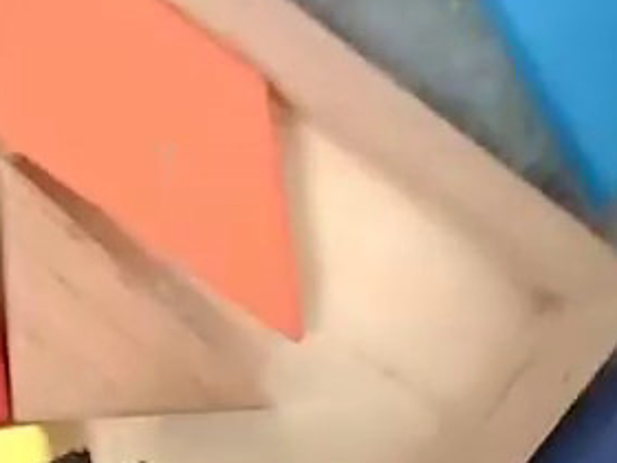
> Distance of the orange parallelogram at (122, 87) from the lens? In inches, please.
5.2 inches
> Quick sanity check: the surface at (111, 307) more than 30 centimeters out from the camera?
no
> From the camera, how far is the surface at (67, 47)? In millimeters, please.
131 millimeters
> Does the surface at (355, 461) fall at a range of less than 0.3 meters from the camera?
yes
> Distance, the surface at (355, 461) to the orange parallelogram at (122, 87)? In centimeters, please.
6.2 centimeters
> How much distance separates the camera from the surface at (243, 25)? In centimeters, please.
13.2 centimeters
